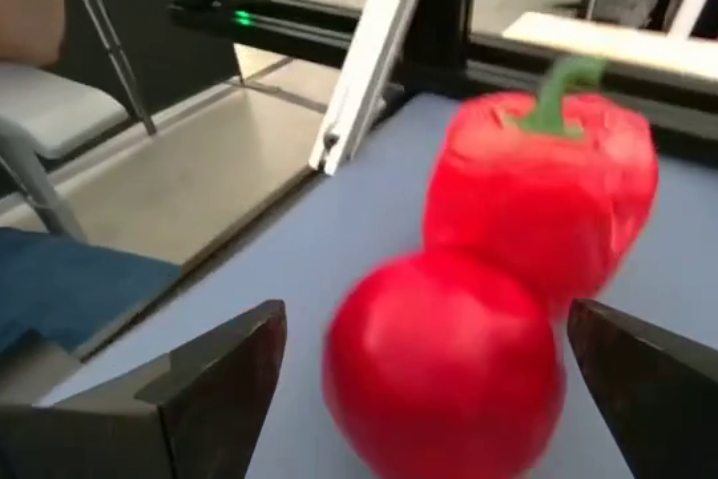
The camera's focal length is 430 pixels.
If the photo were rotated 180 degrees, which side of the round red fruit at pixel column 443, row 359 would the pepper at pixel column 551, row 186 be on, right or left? Left.
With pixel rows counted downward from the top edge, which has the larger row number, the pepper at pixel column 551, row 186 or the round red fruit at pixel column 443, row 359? The round red fruit.
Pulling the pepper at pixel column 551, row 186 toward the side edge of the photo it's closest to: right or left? Right.
